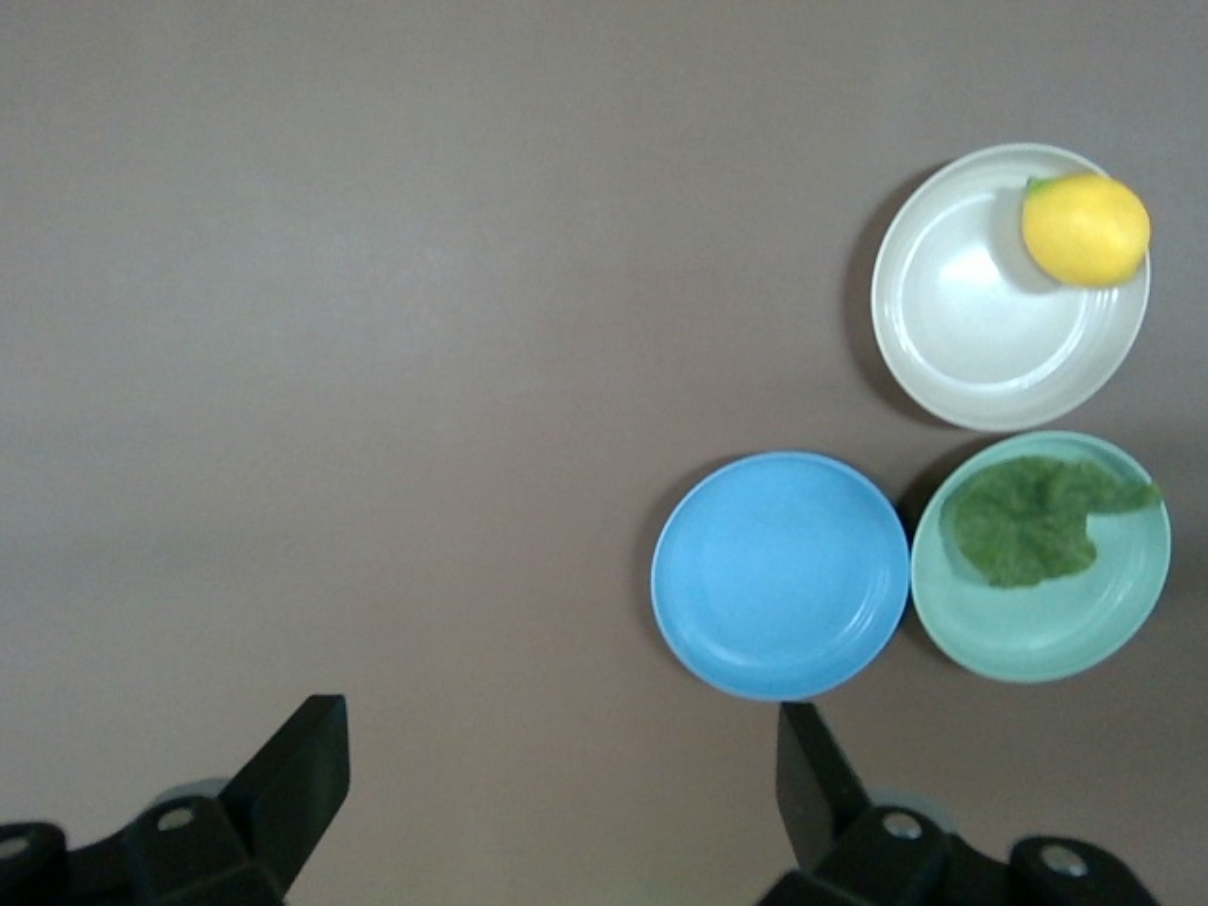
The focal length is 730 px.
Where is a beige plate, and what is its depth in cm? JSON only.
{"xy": [982, 312], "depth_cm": 53.5}
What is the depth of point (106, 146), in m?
0.524
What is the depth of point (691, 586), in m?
0.575
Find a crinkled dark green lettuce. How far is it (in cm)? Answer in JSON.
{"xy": [1029, 516], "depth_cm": 56.0}
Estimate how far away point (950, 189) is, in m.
0.513
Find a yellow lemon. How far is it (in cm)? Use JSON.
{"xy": [1086, 227], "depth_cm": 47.4}
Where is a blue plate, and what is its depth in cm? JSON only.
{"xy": [778, 576], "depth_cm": 57.5}
